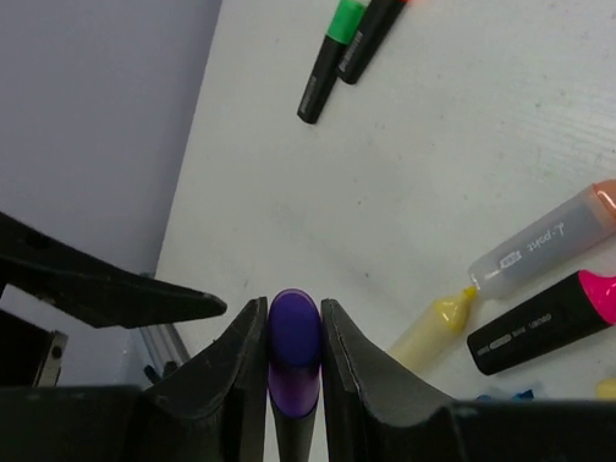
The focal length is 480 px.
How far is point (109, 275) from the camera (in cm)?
19.5
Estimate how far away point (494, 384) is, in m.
0.261
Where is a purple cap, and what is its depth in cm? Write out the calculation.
Location: (293, 315)
Endpoints: (294, 290), (294, 417)
Apparent span = 417 - 290 = 127 px
True span ≈ 3.9 cm
Distance = focal length · true span / apparent span = 480 · 3.9 / 127 = 14.7 cm
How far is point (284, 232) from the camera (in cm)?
45.1
